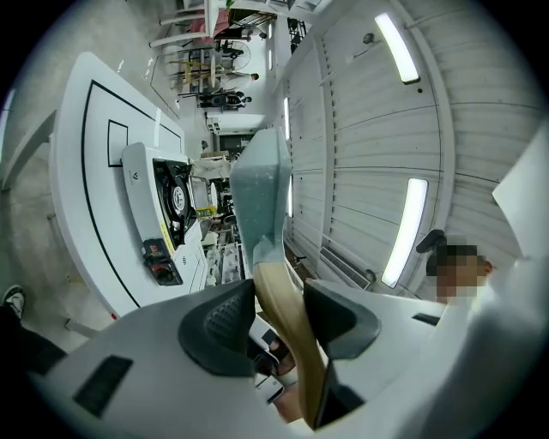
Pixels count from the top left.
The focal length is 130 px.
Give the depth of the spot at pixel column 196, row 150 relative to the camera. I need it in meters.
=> about 3.04m
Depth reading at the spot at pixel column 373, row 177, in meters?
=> about 1.65m
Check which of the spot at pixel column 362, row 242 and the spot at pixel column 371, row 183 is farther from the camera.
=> the spot at pixel column 362, row 242
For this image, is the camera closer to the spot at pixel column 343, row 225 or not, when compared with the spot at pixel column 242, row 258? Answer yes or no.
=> yes
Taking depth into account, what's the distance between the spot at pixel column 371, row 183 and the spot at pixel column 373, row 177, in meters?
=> about 0.10m
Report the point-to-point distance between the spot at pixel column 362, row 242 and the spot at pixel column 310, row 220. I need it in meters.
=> about 1.73m
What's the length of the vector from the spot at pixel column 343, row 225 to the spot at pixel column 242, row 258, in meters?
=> about 2.30m
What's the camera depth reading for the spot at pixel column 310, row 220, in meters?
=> about 3.61m
